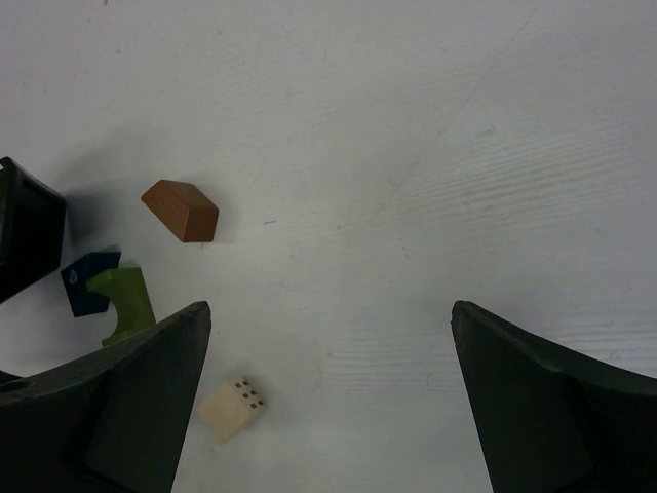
[request] Suppose the arm on whichever side of the frame is closer handles the brown block at (179, 204). Is that the right-side arm?
[A] yes
[B] no
[reply] [B]
[request] Are both of these false from the camera's view: 'the cube at (236, 405) is right of the gripper' and 'the gripper is left of the cube at (236, 405)'?
[A] yes
[B] no
[reply] [A]
[request] Sorting the cube at (236, 405) and the brown block at (179, 204) by pixel row counted from the top, smallest first, which ends up first in the list: the brown block at (179, 204) or the cube at (236, 405)?
[A] the cube
[B] the brown block
[reply] [B]
[request] Which answer, left or right, is the mistaken side of the gripper where the cube at (236, 405) sits in the camera view?
[A] right
[B] left
[reply] [A]
